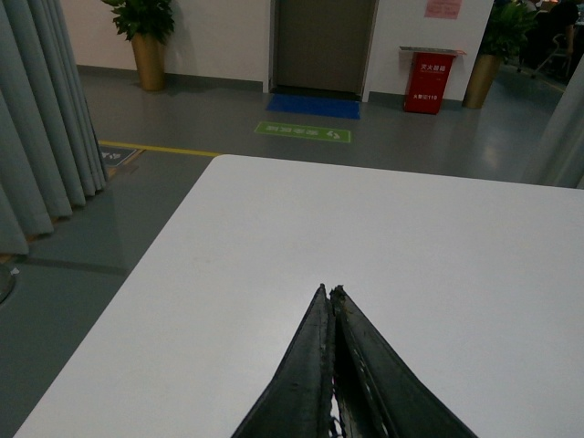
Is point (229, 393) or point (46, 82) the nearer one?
point (229, 393)

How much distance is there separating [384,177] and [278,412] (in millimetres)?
663

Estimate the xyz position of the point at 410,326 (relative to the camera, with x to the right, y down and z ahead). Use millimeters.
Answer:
(122, 105, 374)

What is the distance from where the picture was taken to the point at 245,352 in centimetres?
33.5

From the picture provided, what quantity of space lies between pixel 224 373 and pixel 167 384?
0.048 meters

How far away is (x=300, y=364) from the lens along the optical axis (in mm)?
70

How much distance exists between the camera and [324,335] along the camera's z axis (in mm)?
78

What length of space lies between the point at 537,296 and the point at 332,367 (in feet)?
1.492

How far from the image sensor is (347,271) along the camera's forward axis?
17.56 inches

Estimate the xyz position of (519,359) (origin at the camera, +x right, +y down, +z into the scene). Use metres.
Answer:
(0.218, 0.128, 0.345)

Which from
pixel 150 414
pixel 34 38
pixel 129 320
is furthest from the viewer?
pixel 34 38

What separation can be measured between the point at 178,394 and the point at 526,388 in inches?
11.83

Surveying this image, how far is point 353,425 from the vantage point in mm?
75

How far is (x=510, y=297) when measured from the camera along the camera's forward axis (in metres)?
0.422

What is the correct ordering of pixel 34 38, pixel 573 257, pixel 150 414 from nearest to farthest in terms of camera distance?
pixel 150 414 < pixel 573 257 < pixel 34 38

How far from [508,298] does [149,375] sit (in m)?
0.392

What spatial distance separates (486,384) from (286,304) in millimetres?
201

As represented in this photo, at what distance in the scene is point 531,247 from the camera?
51.5 cm

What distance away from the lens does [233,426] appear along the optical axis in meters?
0.277

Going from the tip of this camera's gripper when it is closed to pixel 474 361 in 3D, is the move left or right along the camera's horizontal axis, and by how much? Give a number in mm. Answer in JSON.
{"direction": "right", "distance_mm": 163}

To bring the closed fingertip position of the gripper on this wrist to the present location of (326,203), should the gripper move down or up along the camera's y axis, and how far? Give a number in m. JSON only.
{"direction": "up", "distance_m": 0.056}

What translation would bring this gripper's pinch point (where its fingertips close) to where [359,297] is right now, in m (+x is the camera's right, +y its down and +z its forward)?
(0.066, 0.060, 0.305)

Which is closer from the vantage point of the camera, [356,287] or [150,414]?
[150,414]

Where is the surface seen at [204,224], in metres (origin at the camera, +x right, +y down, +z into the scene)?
(-0.123, 0.000, 0.516)

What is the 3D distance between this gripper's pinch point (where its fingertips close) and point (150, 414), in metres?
0.252

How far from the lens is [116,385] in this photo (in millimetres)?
302

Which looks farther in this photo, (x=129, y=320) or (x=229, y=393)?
(x=129, y=320)
